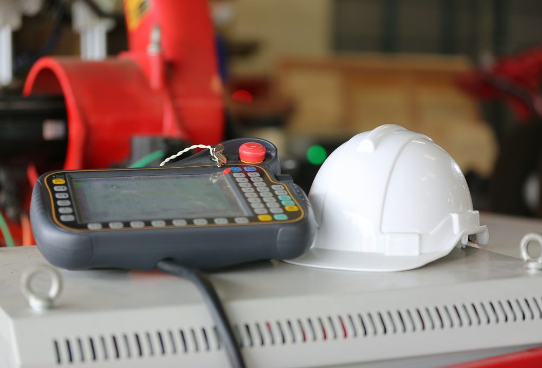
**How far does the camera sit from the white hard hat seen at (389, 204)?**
about 1.295 metres

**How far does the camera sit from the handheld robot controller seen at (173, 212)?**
about 1.205 metres

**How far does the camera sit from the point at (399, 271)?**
about 1.263 metres

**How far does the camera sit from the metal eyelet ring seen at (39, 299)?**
about 1.052 metres

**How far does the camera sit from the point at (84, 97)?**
about 1.918 metres

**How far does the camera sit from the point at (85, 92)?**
about 1.924 metres

